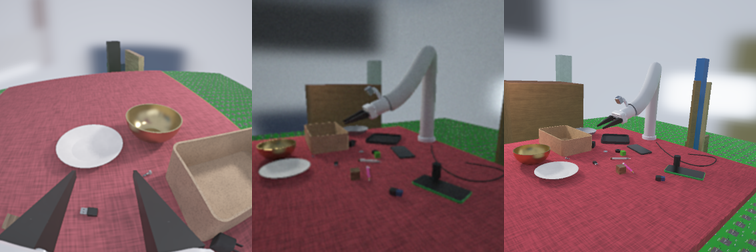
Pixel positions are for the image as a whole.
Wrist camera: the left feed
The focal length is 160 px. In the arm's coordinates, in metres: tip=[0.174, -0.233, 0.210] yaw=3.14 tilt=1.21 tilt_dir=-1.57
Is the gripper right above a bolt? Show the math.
Bolt: pixel (148, 172)
Spot straight below the gripper: (111, 233)
Offset right in the picture ≈ 0.078 m
Offset up in the picture ≈ 0.122 m
Picture right, in the arm's axes = (cos(yaw), sin(yaw)) = (cos(3.14), sin(3.14)) = (-1.000, 0.002)
Picture up, in the arm's axes = (-sin(yaw), cos(yaw)) = (-0.002, -1.000)
Move = offset right × picture right + offset up × picture up = 0.078 × (-1.000, 0.002) + 0.122 × (-0.002, -1.000) = (-0.078, -0.122) m
New position = tip + move = (0.174, -0.233) + (-0.078, -0.122) = (0.096, -0.355) m
Length of the move = √((-0.078)² + (-0.122)²) = 0.145 m
Lined up (within 0.02 m)? 0.145 ≥ 0.02, so no
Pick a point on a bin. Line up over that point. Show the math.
Bin: pixel (227, 178)
Spot straight below the gripper: (111, 233)
Offset right in the picture ≈ 0.254 m
Offset up in the picture ≈ 0.082 m
Picture right, in the arm's axes = (cos(yaw), sin(yaw)) = (cos(3.14), sin(3.14)) = (-1.000, 0.002)
Picture up, in the arm's axes = (-sin(yaw), cos(yaw)) = (-0.002, -1.000)
Move = offset right × picture right + offset up × picture up = 0.254 × (-1.000, 0.002) + 0.082 × (-0.002, -1.000) = (-0.254, -0.081) m
New position = tip + move = (0.174, -0.233) + (-0.254, -0.081) = (-0.080, -0.314) m
Length of the move = √((-0.254)² + (-0.081)²) = 0.267 m
Lined up to begin with (within 0.02 m)? 0.267 ≥ 0.02, so no
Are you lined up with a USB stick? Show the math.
USB stick: pixel (89, 211)
Spot straight below the gripper: (111, 233)
Offset right in the picture ≈ -0.036 m
Offset up in the picture ≈ 0.037 m
Picture right, in the arm's axes = (cos(yaw), sin(yaw)) = (cos(3.14), sin(3.14)) = (-1.000, 0.002)
Picture up, in the arm's axes = (-sin(yaw), cos(yaw)) = (-0.002, -1.000)
Move = offset right × picture right + offset up × picture up = -0.036 × (-1.000, 0.002) + 0.037 × (-0.002, -1.000) = (0.036, -0.037) m
New position = tip + move = (0.174, -0.233) + (0.036, -0.037) = (0.210, -0.270) m
Length of the move = √(0.036² + (-0.037)²) = 0.052 m
Lined up (within 0.02 m)? 0.052 ≥ 0.02, so no
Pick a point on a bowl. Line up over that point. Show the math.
Bowl: pixel (153, 123)
Spot straight below the gripper: (111, 233)
Offset right in the picture ≈ 0.126 m
Offset up in the picture ≈ 0.303 m
Picture right, in the arm's axes = (cos(yaw), sin(yaw)) = (cos(3.14), sin(3.14)) = (-1.000, 0.002)
Picture up, in the arm's axes = (-sin(yaw), cos(yaw)) = (-0.002, -1.000)
Move = offset right × picture right + offset up × picture up = 0.126 × (-1.000, 0.002) + 0.303 × (-0.002, -1.000) = (-0.127, -0.303) m
New position = tip + move = (0.174, -0.233) + (-0.127, -0.303) = (0.047, -0.536) m
Length of the move = √((-0.127)² + (-0.303)²) = 0.329 m
Lined up to begin with (within 0.02 m)? 0.329 ≥ 0.02, so no
